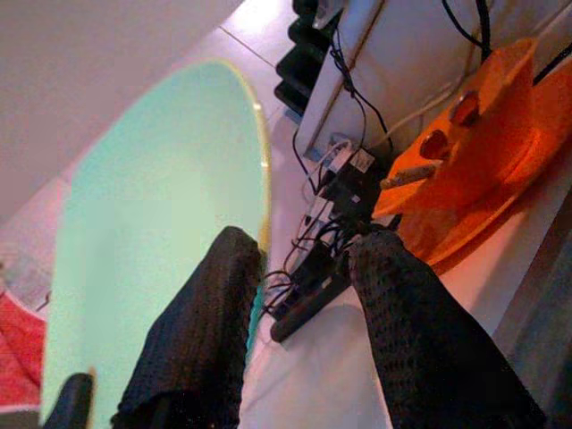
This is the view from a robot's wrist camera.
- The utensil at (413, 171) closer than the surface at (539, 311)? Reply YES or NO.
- NO
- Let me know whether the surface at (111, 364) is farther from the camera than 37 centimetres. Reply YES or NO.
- NO
